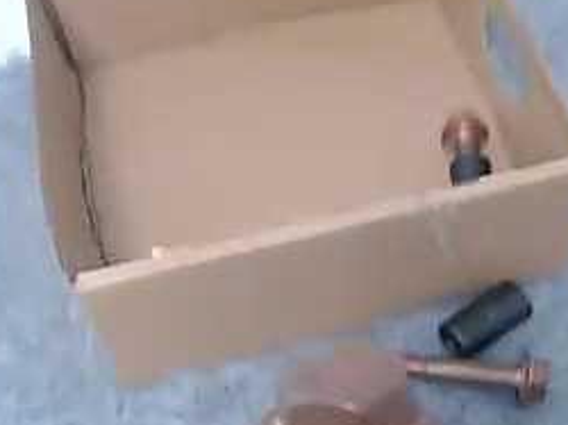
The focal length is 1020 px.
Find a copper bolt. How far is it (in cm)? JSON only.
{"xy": [525, 376], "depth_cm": 38.1}
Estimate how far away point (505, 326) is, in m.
0.397
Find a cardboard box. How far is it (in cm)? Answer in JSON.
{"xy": [253, 69], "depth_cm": 48.9}
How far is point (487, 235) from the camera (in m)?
0.383
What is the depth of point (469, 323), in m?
0.393
